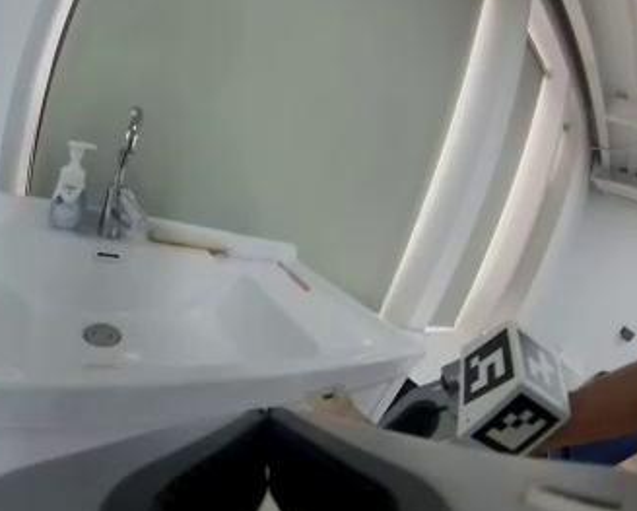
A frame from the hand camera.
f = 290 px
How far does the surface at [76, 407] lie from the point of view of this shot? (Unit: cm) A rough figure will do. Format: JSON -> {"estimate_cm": 16}
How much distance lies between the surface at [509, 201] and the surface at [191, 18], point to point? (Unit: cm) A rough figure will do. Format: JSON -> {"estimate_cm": 235}
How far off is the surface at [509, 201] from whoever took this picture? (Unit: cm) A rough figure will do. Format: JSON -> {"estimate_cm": 213}
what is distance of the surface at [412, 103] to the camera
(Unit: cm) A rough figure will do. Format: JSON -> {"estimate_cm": 118}
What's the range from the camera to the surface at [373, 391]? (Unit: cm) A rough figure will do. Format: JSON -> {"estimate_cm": 47}
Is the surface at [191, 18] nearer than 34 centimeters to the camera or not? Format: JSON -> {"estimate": false}
